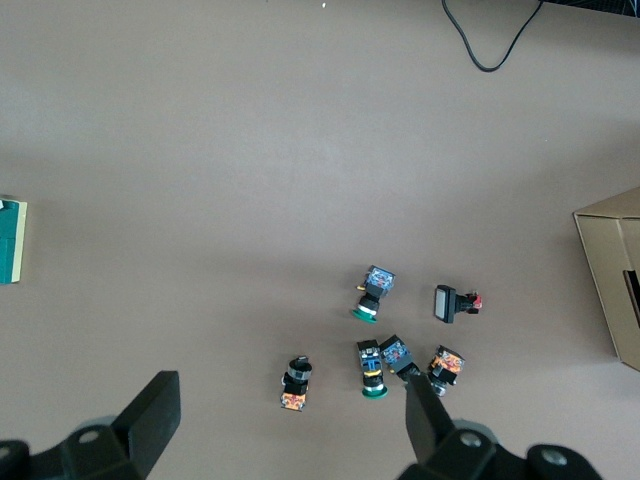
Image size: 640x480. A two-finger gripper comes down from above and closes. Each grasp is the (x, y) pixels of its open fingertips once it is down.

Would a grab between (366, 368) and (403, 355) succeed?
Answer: No

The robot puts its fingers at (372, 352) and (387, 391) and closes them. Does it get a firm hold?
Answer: No

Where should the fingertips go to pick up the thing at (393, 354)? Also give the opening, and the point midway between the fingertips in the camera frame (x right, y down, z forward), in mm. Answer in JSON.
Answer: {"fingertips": [[357, 374], [413, 352]], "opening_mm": 90, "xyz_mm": [93, 182, 577]}

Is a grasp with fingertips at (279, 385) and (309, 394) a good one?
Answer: Yes

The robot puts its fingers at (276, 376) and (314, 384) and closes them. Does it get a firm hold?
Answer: Yes

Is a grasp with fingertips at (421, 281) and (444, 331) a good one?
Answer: No

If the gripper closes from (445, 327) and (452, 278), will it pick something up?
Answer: Yes

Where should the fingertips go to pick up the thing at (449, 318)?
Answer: [[438, 326], [469, 284]]

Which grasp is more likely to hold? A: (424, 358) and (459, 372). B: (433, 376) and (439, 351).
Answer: A

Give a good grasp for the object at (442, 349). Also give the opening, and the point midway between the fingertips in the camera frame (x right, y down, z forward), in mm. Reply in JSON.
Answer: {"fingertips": [[441, 337], [444, 392]], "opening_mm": 86, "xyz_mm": [181, 186, 579]}

